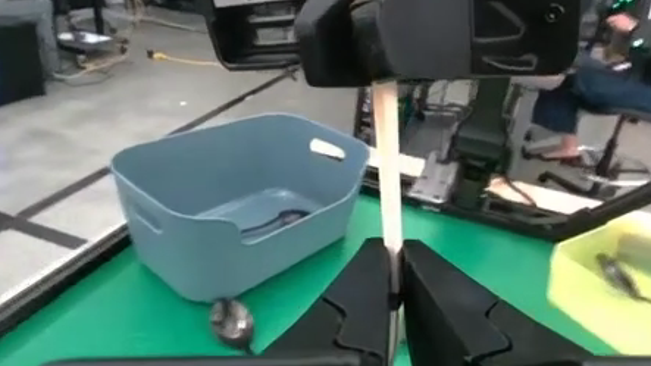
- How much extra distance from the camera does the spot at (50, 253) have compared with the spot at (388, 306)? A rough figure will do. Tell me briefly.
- The gap is 173 centimeters.
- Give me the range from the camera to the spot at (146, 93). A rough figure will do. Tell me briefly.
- Approximately 338 centimeters.
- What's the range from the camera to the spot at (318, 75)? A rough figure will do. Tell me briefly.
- The depth is 10 centimeters.
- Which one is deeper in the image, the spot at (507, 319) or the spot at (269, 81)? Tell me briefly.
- The spot at (269, 81).
